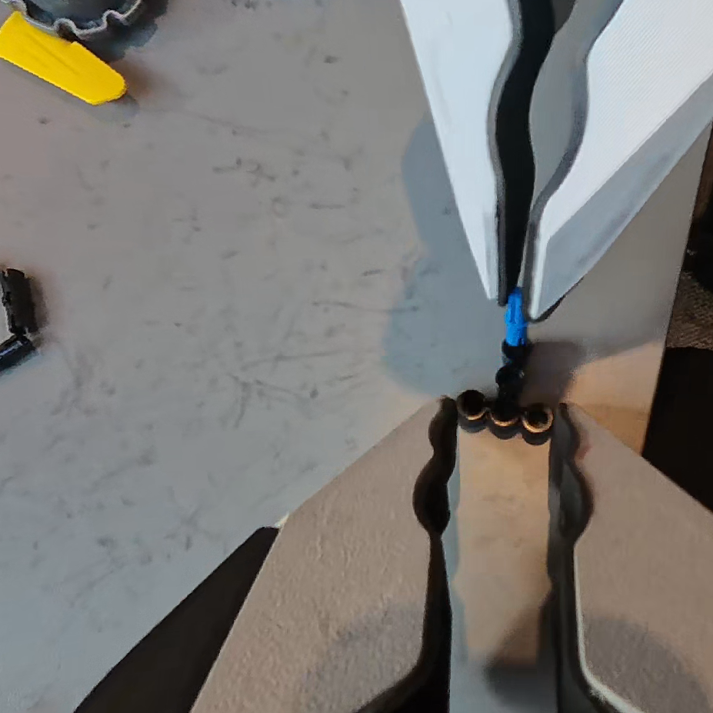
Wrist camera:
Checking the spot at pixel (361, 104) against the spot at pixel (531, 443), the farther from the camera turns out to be the spot at pixel (361, 104).
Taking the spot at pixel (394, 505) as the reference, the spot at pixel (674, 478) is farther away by 122 millimeters.
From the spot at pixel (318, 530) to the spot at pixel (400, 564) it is 15 millimeters.
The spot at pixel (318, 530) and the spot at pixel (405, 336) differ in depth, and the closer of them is the spot at pixel (318, 530).
